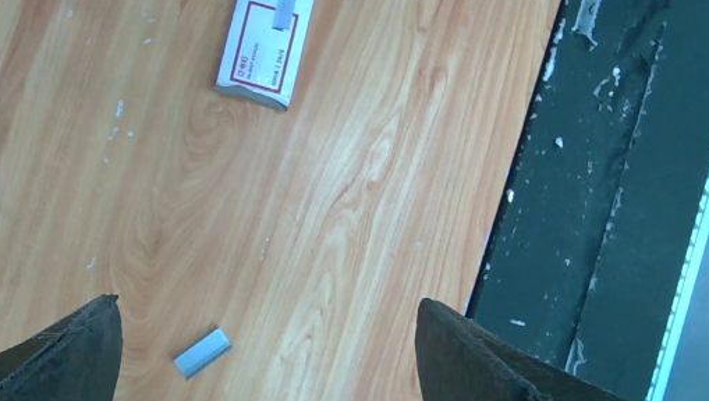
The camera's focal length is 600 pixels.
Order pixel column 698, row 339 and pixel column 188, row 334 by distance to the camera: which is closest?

Pixel column 188, row 334.

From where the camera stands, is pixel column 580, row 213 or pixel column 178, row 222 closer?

Pixel column 178, row 222.

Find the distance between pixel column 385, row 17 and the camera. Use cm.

Approximately 34 cm.

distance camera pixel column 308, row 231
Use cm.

Approximately 32 cm.

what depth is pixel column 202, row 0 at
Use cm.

Approximately 31 cm.

